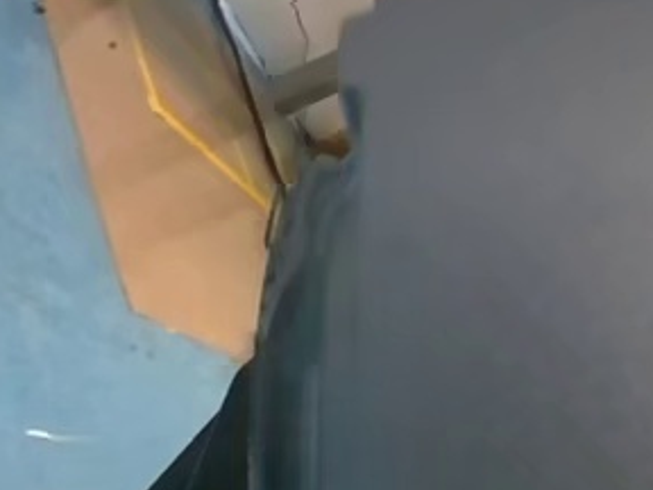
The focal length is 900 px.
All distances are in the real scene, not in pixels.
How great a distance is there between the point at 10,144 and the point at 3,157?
0.036ft

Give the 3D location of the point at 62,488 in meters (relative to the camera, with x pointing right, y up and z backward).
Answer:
(-0.077, -0.073, -0.281)

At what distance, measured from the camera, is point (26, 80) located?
40.3cm

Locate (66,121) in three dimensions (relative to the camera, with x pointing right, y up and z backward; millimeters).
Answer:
(-113, 55, -423)

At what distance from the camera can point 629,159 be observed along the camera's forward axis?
0.059 metres

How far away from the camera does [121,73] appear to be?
52.6 cm

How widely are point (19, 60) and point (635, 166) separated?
38.7 centimetres

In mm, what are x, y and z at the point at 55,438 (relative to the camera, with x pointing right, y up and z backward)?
(-81, -60, -290)

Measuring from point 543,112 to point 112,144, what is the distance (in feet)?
1.390

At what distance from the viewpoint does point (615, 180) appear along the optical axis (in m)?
0.058

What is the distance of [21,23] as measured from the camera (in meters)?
0.427

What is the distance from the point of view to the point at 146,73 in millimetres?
568

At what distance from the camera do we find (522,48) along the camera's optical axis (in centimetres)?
6.1

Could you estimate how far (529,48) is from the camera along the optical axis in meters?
0.061

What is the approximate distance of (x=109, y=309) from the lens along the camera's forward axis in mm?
373
